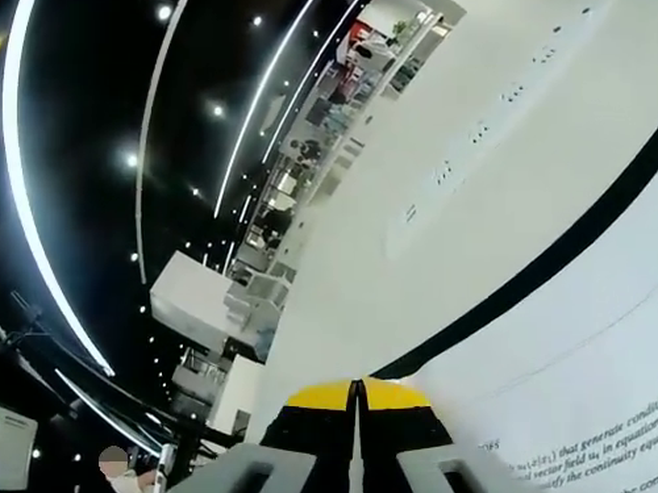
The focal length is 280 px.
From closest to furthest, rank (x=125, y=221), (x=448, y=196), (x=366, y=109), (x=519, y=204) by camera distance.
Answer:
(x=519, y=204) → (x=448, y=196) → (x=366, y=109) → (x=125, y=221)

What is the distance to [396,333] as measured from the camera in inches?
5.85

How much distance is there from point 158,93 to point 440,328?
3.394 m

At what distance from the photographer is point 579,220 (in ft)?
0.215

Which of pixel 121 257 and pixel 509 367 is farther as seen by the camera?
pixel 121 257

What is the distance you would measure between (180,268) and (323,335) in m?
4.837

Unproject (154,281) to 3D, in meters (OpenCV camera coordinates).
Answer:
(-3.021, 0.567, 4.094)

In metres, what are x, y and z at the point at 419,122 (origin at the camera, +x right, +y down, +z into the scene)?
(0.115, -0.164, 0.325)

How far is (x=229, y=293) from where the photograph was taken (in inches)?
143.79

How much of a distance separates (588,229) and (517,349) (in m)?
0.047

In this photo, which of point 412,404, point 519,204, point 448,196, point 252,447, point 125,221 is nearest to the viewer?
point 252,447

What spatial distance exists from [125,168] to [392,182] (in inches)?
129.59

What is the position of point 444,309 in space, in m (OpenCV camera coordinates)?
(0.054, 0.029, 0.120)

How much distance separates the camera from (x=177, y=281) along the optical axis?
414.1 centimetres

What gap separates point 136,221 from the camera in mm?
3064

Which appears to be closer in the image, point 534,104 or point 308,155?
point 534,104

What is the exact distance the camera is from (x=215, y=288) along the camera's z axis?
14.041 feet

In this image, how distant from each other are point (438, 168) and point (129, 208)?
3.744 meters

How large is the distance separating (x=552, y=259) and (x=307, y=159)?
5273mm

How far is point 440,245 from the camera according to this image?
0.151 m

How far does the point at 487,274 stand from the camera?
0.337ft

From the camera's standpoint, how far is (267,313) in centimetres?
347.7

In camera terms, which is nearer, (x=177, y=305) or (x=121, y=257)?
(x=121, y=257)
